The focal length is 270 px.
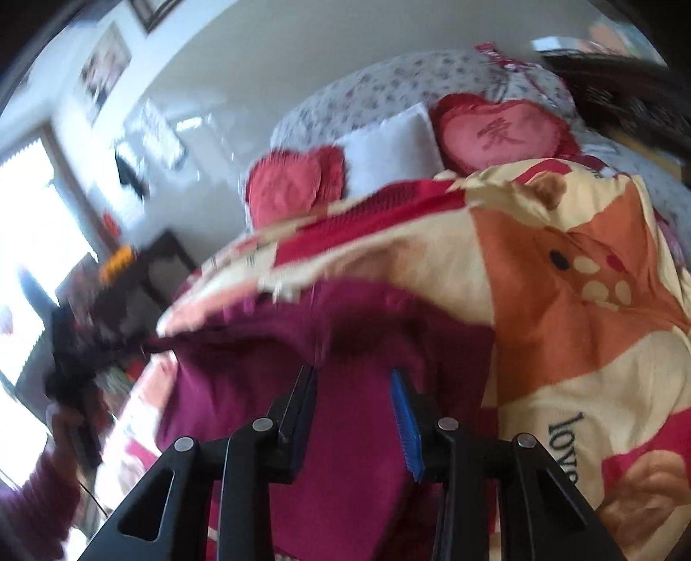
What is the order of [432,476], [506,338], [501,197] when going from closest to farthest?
1. [432,476]
2. [506,338]
3. [501,197]

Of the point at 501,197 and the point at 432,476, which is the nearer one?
the point at 432,476

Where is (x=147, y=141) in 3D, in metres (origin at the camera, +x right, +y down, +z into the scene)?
(-1.294, -1.065, 1.103)

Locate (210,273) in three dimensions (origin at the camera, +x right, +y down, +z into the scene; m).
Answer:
(-0.301, -0.071, 0.527)

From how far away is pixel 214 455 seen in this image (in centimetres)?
6.4

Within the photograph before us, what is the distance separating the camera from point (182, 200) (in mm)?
1400

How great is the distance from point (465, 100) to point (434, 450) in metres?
0.905

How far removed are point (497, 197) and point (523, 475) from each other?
1.234 ft

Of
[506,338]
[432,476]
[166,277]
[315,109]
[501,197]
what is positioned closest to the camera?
[432,476]

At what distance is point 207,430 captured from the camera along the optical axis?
0.825ft

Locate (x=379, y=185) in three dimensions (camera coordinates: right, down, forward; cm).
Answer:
(8.4, -31.8, 64.9)

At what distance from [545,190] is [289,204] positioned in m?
0.674

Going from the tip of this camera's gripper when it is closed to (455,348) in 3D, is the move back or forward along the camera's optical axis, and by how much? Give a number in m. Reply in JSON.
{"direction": "forward", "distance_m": 0.048}

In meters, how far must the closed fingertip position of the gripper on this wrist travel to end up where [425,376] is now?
0.059

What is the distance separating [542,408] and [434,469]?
0.137 m

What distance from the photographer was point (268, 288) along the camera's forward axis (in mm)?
344

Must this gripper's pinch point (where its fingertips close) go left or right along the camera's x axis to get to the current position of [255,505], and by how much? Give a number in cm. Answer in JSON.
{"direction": "left", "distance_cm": 2.2}

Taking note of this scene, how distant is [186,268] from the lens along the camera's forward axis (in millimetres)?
1737

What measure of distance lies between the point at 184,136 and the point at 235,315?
1.475 meters

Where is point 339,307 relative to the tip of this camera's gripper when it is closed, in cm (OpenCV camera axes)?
(-0.8, -3.5, 10.6)

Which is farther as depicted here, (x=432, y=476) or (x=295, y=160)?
(x=295, y=160)

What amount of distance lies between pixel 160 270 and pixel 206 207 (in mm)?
883

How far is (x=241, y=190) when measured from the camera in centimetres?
97.2

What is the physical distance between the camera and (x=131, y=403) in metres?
0.403

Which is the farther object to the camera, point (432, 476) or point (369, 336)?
point (369, 336)

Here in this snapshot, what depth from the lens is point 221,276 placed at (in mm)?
487

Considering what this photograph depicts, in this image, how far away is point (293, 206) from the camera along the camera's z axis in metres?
0.744
